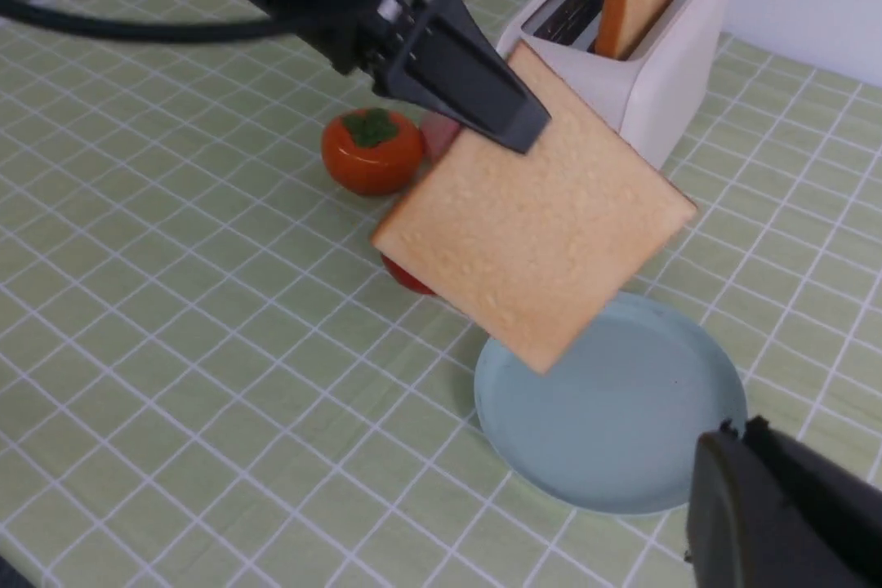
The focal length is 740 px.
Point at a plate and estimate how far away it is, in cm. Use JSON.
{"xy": [593, 425], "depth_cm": 52.2}
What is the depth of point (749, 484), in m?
0.09
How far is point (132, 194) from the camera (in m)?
0.70
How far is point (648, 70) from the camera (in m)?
0.52
